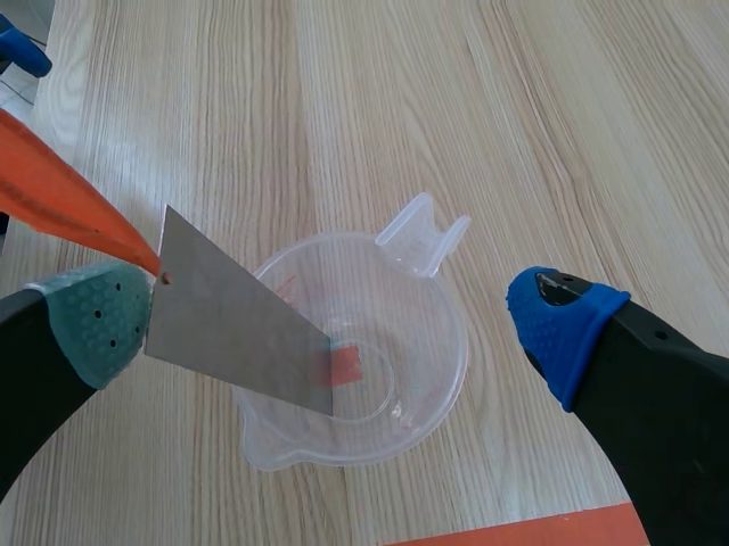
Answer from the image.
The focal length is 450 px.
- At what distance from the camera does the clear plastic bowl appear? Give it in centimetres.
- 27.5 cm
